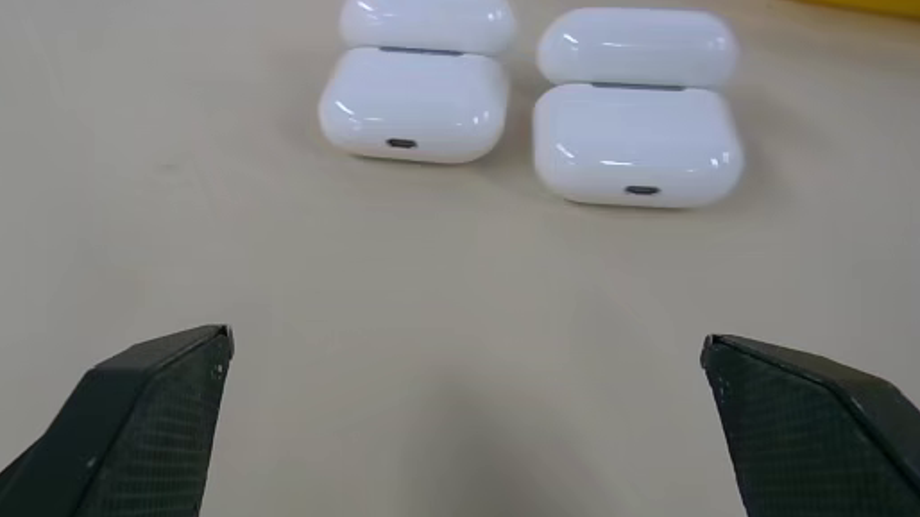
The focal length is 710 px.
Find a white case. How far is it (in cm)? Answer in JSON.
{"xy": [613, 145], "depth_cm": 17.1}
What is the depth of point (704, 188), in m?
0.173
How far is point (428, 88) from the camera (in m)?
0.195
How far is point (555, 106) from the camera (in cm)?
18.3
